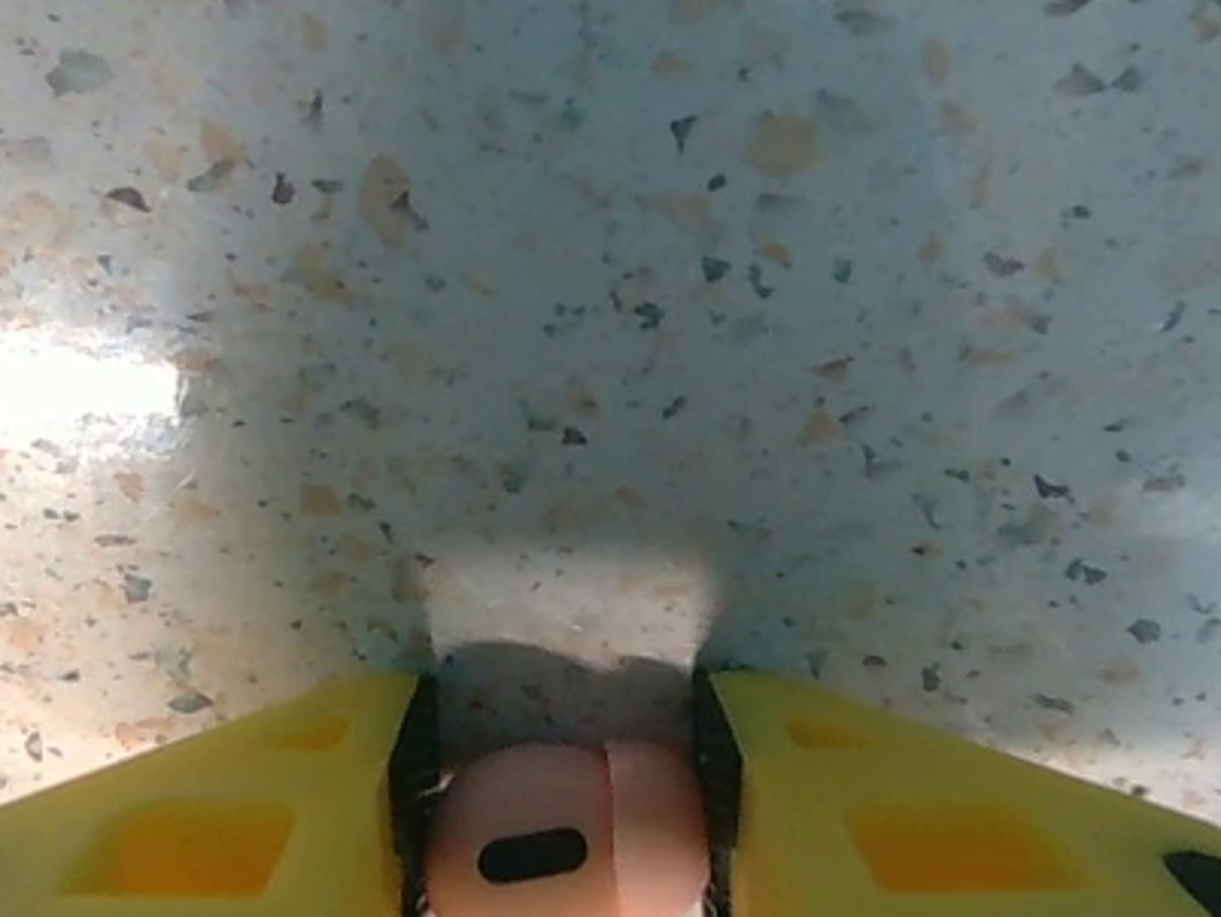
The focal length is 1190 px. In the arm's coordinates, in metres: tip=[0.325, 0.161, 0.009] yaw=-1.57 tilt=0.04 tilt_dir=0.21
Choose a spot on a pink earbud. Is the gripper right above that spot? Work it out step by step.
Pink earbud: pixel (572, 848)
Spot straight below the gripper: (562, 732)
Offset right in the image ≈ 0.001 m
Offset up in the image ≈ -0.001 m
Image right, in the arm's axes = (cos(yaw), sin(yaw)) = (cos(-1.57), sin(-1.57)) = (0.001, -1.000)
Image up, in the arm's axes = (-sin(yaw), cos(yaw)) = (1.000, 0.001)
Move = offset right × image right + offset up × image up = 0.001 × (0.001, -1.000) + (-0.001) × (1.000, 0.001) = (-0.001, -0.001) m
New position = tip + move = (0.325, 0.161) + (-0.001, -0.001) = (0.324, 0.160) m
Distance to move = √((-0.001)² + (-0.001)²) = 0.001 m
Lined up (within 0.02 m)? 0.001 < 0.02, so yes
